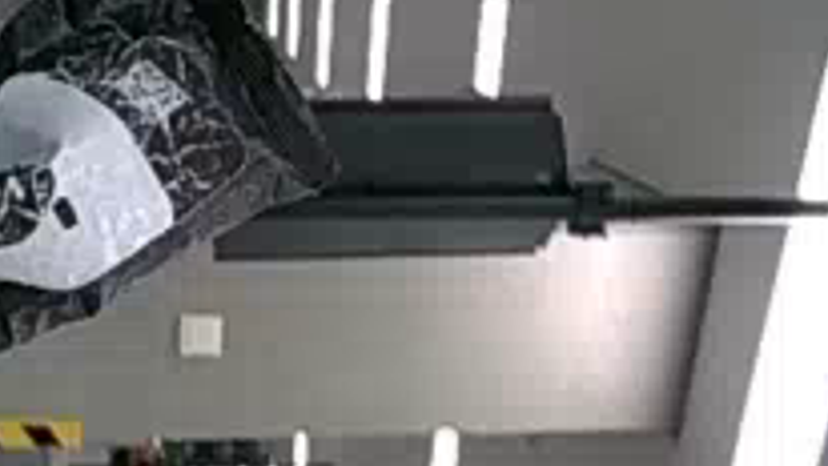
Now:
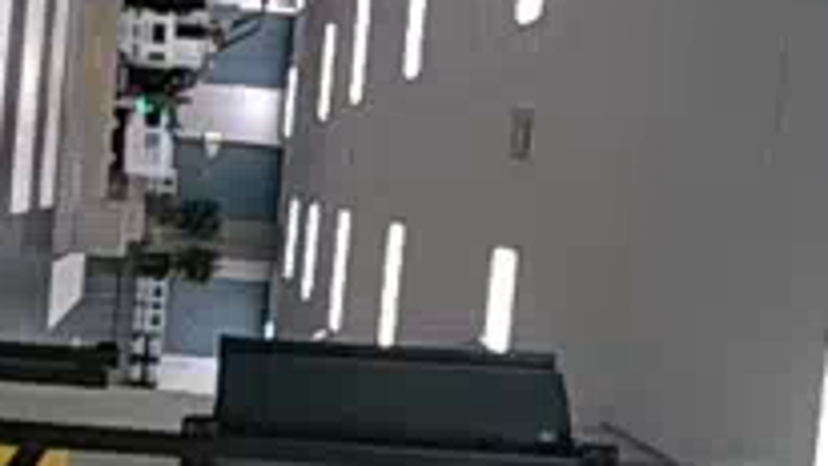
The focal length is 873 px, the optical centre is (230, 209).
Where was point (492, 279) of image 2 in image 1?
[482, 23]
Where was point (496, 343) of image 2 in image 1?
[489, 89]
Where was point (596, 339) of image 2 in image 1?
[588, 78]
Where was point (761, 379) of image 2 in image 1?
[754, 109]
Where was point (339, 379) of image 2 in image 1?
[337, 136]
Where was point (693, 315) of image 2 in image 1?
[689, 48]
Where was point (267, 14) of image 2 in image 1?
out of view
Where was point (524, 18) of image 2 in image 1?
out of view
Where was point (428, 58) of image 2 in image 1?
out of view
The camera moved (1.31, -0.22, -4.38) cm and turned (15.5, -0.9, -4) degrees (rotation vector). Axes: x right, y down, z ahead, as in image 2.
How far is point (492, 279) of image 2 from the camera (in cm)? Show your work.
Same point in image 1: (482, 23)
Lens distortion: small
Without the rotation = (482, 23) rotated by (-15.5, 0.9, 4) degrees = (496, 280)
Disparity in x = 496 - 492 = 4 px, too small to triangulate
Depth by eye: about 453.9 cm
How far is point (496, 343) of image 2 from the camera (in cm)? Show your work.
Same point in image 1: (489, 89)
Lens distortion: small
Without the rotation = (489, 89) rotated by (-15.5, 0.9, 4) degrees = (504, 346)
Disparity in x = 504 - 496 = 8 px, too small to triangulate
Depth by eye: about 439.8 cm
